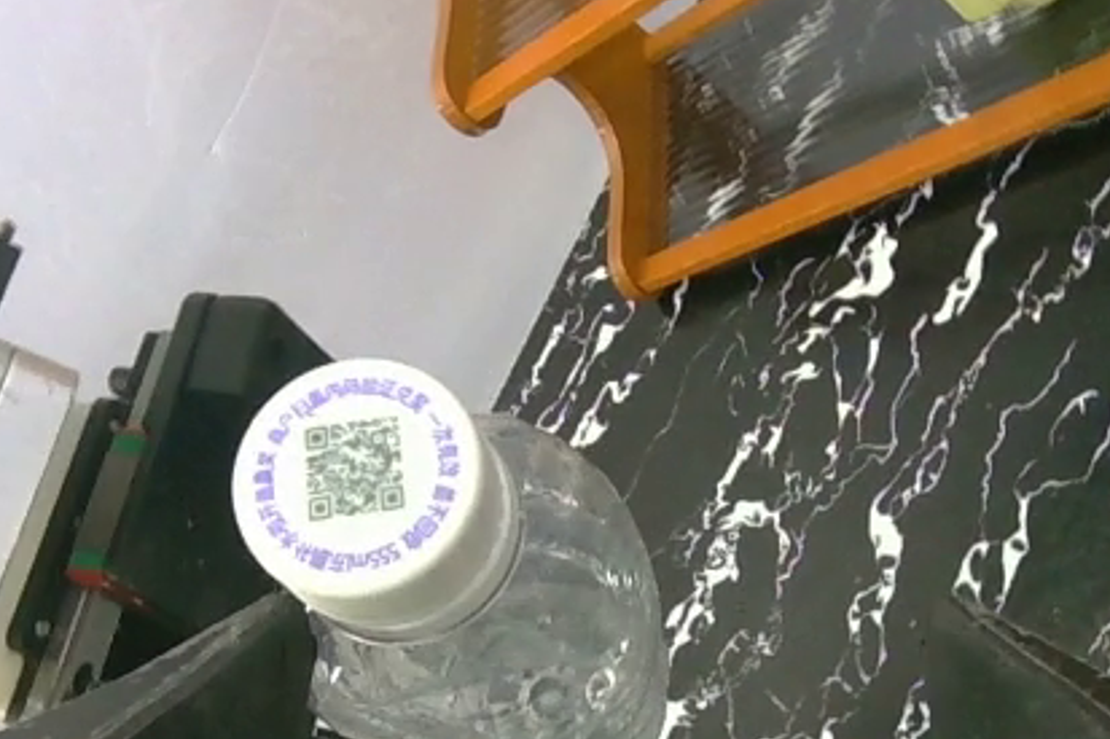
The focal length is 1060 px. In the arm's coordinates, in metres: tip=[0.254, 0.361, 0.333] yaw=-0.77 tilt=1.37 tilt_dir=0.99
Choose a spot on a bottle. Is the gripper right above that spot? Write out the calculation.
Bottle: at (466, 560)
Spot straight below the gripper: (616, 621)
Gap right in the picture: about 0.008 m (measured in the arm's xy plane; from this camera angle, the point appears left of the landing spot)
Gap up in the picture: about -0.003 m
Picture right, in the arm's axes = (cos(yaw), sin(yaw)) = (cos(-0.77), sin(-0.77)) = (0.718, -0.696)
Picture up, in the arm's axes = (-sin(yaw), cos(yaw)) = (0.696, 0.718)
Move = gap right * picture right + gap up * picture up = 0.008 * (0.718, -0.696) + (-0.003) * (0.696, 0.718) = (0.004, -0.008) m
Target = tip + move = (0.254, 0.361) + (0.004, -0.008) = (0.258, 0.353) m
Distance to move = sqrt(0.004^2 + (-0.008)^2) = 0.009 m
Lined up (within 0.02 m)? 0.009 < 0.02, so yes
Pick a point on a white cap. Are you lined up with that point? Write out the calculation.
White cap: at (377, 506)
Spot straight below the gripper: (616, 621)
Gap right in the picture: about 0.007 m (measured in the arm's xy plane; from this camera angle, the point appears left of the landing spot)
Gap up in the picture: about 0.001 m
Picture right, in the arm's axes = (cos(yaw), sin(yaw)) = (cos(-0.77), sin(-0.77)) = (0.718, -0.696)
Picture up, in the arm's axes = (-sin(yaw), cos(yaw)) = (0.696, 0.718)
Move = gap right * picture right + gap up * picture up = 0.007 * (0.718, -0.696) + 0.001 * (0.696, 0.718) = (0.006, -0.004) m
Target = tip + move = (0.254, 0.361) + (0.006, -0.004) = (0.260, 0.357) m
Distance to move = sqrt(0.006^2 + (-0.004)^2) = 0.007 m
Lined up (within 0.02 m)? 0.007 < 0.02, so yes
